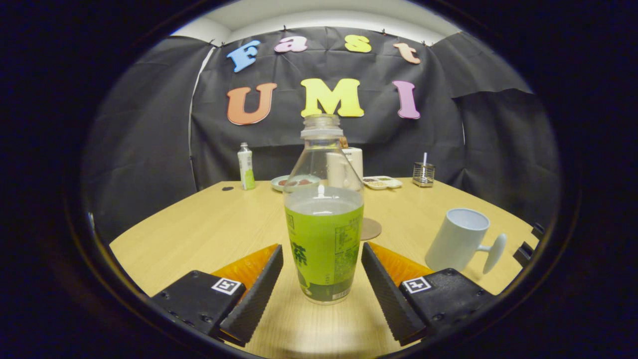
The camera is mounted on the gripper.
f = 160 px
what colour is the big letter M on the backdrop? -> The letter M is yellow.
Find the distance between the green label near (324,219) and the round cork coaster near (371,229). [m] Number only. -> 0.215
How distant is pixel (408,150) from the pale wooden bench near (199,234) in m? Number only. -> 0.976
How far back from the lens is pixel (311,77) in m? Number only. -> 0.709
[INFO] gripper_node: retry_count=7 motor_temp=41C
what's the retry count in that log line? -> The retry count is 7.
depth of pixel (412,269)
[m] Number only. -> 0.086
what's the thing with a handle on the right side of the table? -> a mug
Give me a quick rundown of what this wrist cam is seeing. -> A gripper with two jaws is positioned around a clear plastic bottle on a light wooden table. Other tabletop items include a mug, some dishes, a wire holder and another bottle. Behind the table is a black curtain with big colourful letters on it.
